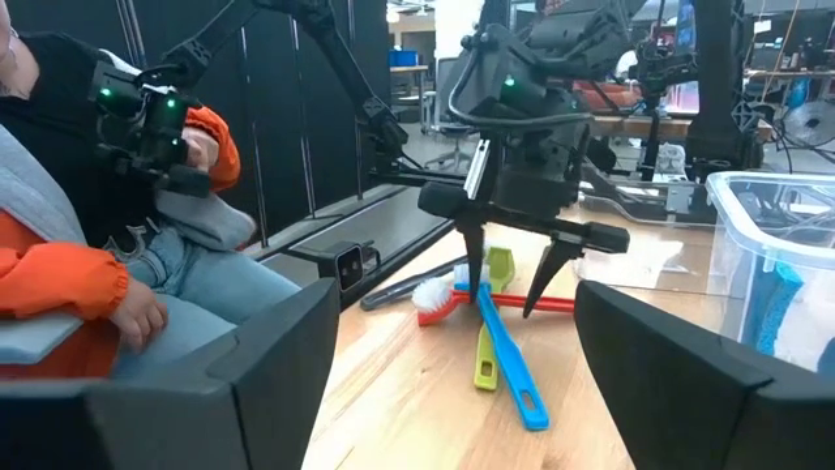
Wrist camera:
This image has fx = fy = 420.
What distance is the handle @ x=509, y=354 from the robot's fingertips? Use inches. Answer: 10.5 inches
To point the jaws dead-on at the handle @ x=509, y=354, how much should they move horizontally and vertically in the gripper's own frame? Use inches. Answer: right 2.6 inches / down 6.4 inches
